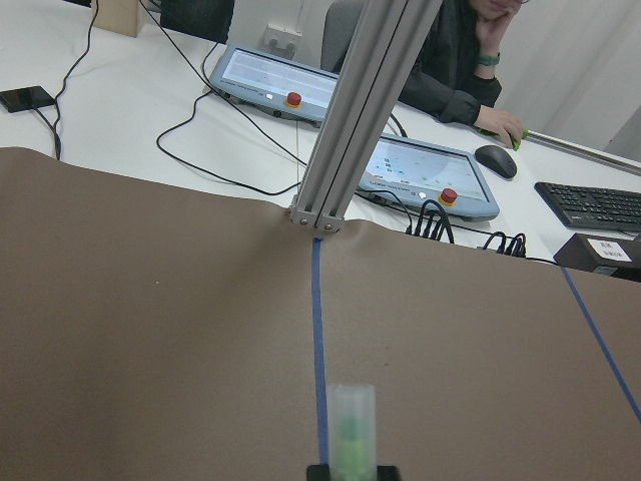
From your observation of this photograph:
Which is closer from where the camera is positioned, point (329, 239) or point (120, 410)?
point (120, 410)

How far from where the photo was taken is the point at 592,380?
1.859 feet

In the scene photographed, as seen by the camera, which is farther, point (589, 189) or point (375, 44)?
point (589, 189)

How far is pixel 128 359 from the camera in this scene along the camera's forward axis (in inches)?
16.19

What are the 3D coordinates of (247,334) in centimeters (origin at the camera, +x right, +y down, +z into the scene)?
(-7.3, 9.2, 46.6)

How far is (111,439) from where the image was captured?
36.2 cm

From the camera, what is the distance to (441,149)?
3.369 ft

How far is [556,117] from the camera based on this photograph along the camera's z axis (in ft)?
7.610

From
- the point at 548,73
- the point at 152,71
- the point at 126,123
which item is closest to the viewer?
the point at 126,123

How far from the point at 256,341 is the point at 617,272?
718mm

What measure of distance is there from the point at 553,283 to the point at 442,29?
2.677 feet

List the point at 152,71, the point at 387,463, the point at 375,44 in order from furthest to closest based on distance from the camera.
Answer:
1. the point at 152,71
2. the point at 375,44
3. the point at 387,463

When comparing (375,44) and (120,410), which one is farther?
(375,44)

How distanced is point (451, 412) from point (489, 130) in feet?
3.064

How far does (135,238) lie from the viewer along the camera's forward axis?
0.506 m

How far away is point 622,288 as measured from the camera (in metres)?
0.726

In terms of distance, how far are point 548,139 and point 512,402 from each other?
1035 mm

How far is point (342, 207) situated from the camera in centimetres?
58.1

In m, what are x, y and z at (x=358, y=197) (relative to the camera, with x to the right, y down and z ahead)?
(0.069, -0.082, 0.858)

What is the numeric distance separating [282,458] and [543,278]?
480 millimetres

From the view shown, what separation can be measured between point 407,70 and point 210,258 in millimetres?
287

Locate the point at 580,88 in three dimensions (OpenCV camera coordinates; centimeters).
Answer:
(123.1, -72.9, 219.6)

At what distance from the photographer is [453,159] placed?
102.0cm
